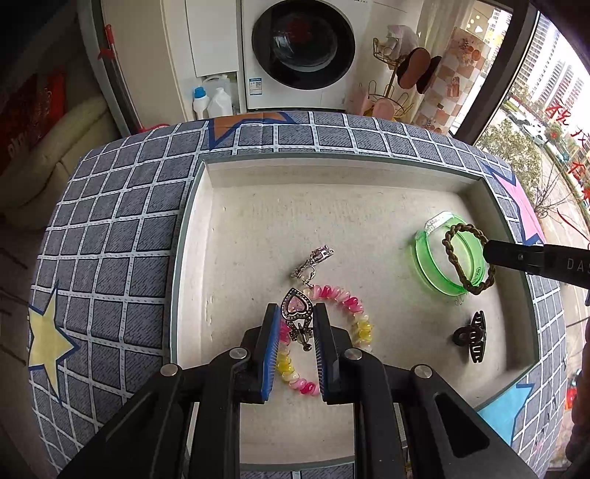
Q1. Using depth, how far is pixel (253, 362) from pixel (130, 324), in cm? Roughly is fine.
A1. About 13 cm

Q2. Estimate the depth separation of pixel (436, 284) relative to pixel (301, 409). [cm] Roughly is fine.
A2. About 4 cm

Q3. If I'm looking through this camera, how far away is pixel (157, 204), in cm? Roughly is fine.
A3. About 18 cm

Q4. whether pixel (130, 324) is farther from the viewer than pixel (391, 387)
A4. Yes

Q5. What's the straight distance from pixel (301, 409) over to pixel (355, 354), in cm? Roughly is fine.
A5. About 8 cm

